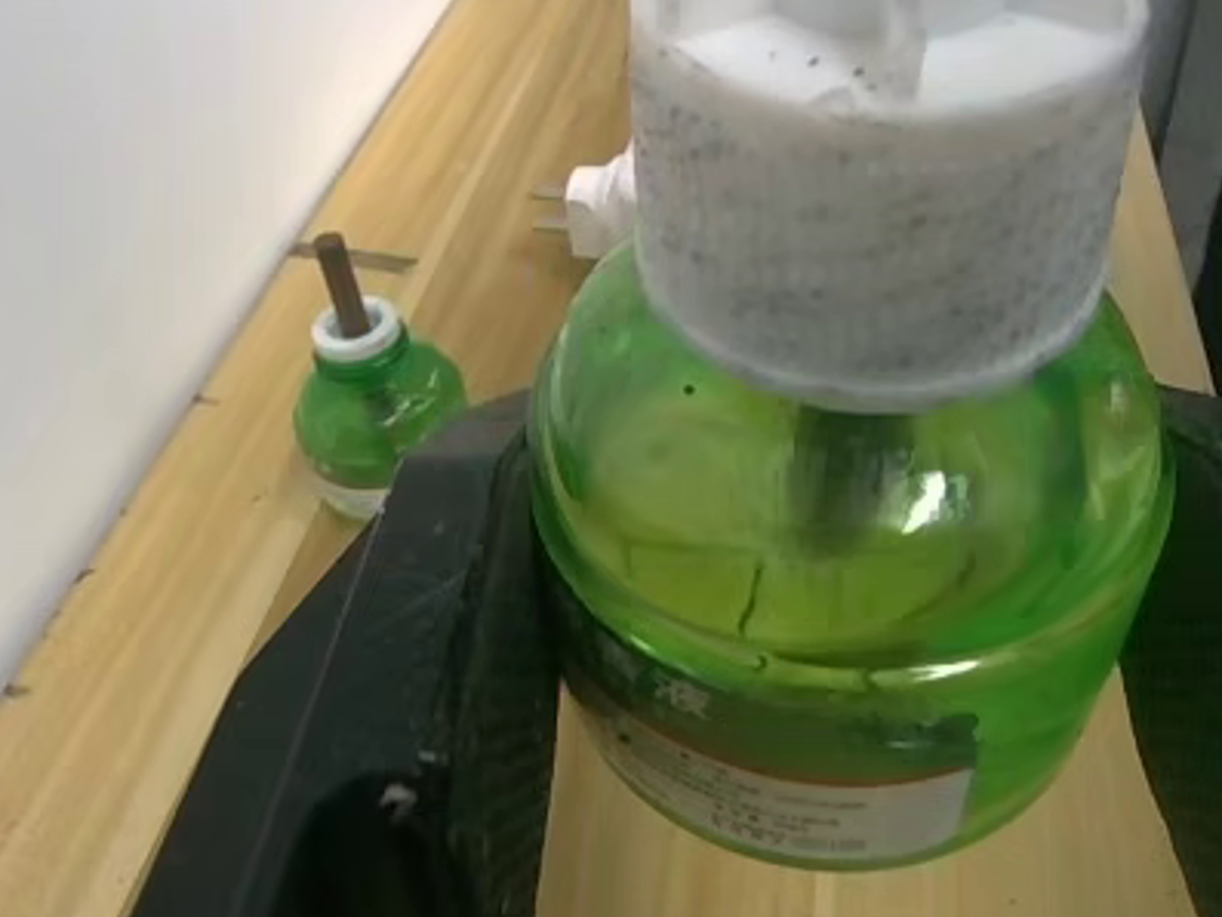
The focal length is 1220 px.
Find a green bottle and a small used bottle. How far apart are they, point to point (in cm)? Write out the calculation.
Green bottle: at (971, 524), depth ≈ 6.7 cm
Small used bottle: at (383, 386), depth ≈ 29.9 cm
Gap in the image plane ≈ 9.9 cm
Depth gap = 29.9 - 6.7 = 23.2 cm
Straight-line distance = √(gap in the image plane² + depth gap²) = √(9.9² + 23.2²) = 25.2 cm
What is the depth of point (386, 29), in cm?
48.7
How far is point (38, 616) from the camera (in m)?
0.298
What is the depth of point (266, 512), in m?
0.315
